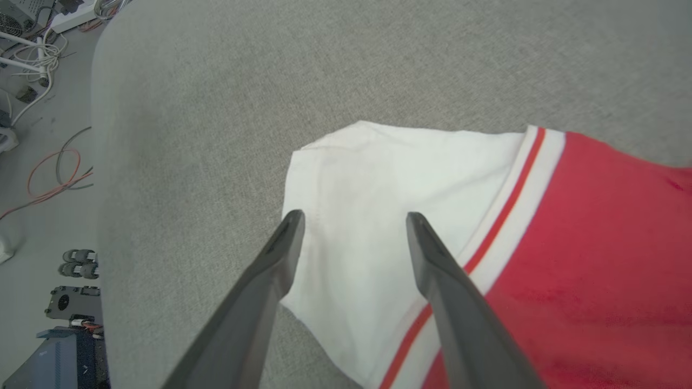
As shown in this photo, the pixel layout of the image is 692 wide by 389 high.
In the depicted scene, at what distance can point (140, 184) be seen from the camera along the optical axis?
0.652 feet

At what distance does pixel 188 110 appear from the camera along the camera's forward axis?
0.206 m

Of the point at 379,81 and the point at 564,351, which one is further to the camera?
the point at 379,81

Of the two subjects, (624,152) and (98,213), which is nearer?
(624,152)

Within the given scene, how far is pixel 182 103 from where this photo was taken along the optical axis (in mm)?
211

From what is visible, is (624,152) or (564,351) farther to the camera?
(624,152)

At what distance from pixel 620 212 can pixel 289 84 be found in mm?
194

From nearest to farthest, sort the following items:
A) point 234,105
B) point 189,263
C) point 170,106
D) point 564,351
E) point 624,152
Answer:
point 564,351 < point 624,152 < point 189,263 < point 234,105 < point 170,106

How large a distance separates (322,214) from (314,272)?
0.094 feet

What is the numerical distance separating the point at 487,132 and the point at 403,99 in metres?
0.051

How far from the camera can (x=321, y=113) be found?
170 mm

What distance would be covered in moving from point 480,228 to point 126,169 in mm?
256

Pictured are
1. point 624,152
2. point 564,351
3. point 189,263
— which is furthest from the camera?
point 189,263

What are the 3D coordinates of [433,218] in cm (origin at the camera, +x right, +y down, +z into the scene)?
(4.2, 1.2, 12.5)

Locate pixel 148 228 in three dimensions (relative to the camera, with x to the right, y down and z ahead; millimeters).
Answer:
(-136, 24, 182)

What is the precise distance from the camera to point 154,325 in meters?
0.155

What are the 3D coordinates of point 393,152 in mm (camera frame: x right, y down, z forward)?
(26, -22, 142)

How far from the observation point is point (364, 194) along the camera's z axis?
0.446 feet

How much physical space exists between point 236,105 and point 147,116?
0.308ft

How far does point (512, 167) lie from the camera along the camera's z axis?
0.124 metres

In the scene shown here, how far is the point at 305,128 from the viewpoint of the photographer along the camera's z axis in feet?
0.552

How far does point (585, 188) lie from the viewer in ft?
0.382

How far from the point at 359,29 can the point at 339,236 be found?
0.496ft
